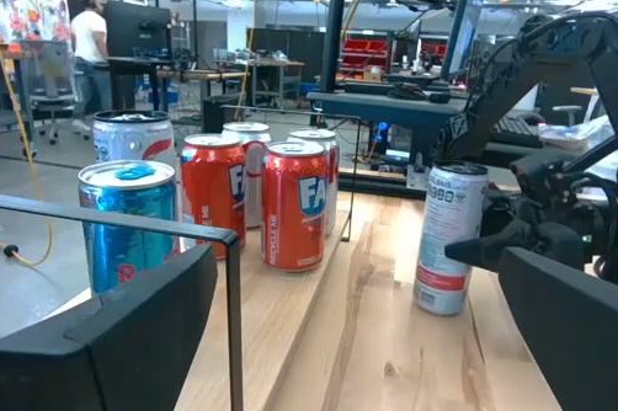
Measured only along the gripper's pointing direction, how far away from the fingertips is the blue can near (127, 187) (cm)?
~11.0 cm.
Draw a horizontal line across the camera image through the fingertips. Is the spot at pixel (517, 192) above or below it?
Above.
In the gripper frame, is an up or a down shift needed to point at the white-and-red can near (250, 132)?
Down.
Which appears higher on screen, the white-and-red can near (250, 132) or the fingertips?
The white-and-red can near (250, 132).
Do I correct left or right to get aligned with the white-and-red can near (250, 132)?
Left.
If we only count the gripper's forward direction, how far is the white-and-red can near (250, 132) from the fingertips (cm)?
~35.0 cm.
